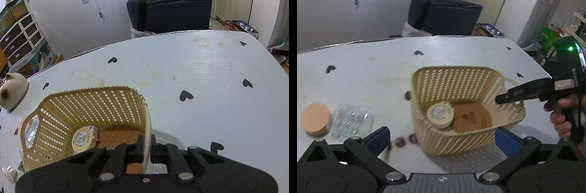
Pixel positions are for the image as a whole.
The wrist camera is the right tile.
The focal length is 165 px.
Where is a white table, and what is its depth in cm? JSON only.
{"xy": [366, 69], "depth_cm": 37.8}
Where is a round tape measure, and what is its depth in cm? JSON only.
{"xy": [440, 114], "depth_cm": 30.8}
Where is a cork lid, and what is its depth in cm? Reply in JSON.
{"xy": [313, 121], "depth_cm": 22.9}
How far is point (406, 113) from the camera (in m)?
0.322
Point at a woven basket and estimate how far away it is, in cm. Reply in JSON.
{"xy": [465, 141], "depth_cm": 22.5}
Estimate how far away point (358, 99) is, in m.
0.314
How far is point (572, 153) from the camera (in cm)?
6.7
